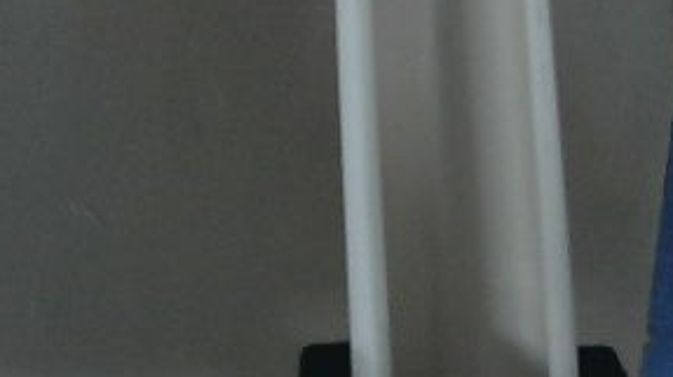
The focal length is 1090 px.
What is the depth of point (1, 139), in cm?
22.0
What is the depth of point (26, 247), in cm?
22.1
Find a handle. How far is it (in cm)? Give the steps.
Position in the image: (458, 256)
Endpoints: (348, 217), (564, 206)
Apparent size = sqrt((564 - 348)^2 + (217 - 206)^2) = 216 px
Real size ≈ 2.9 cm
Depth = focal length * real size / apparent size = 1090 * 2.9 / 216 = 14.6 cm
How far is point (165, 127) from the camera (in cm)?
22.1
